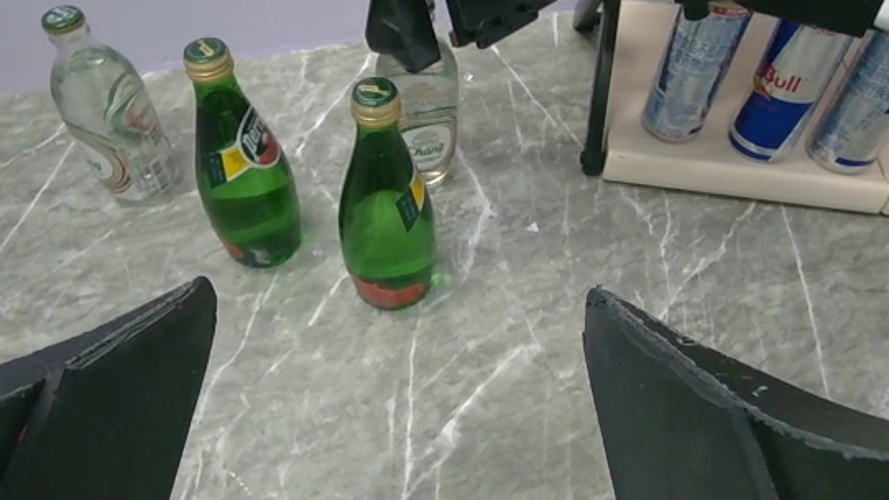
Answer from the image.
Input: Sideways, where's the green bottle at column 386, row 232 compared to the fingertips? (Unit: cm)
Output: left 2.0
Input: Sideways move to line up with the green cap at column 61, row 18, please. (Unit: cm)
Output: left 24.5
Input: Looking at the image, is the can at column 799, row 63 situated on the gripper's left or right?
Output: right
Input: Project the fingertip-to-green cap at column 61, row 18 vector onto the approach axis: how long is it? (Unit: cm) Leave out the unit.
Output: 30.1
Input: Can you tell how far the can at column 799, row 63 is from the camera? (Unit: cm) Leave out the unit.
Output: 46.9
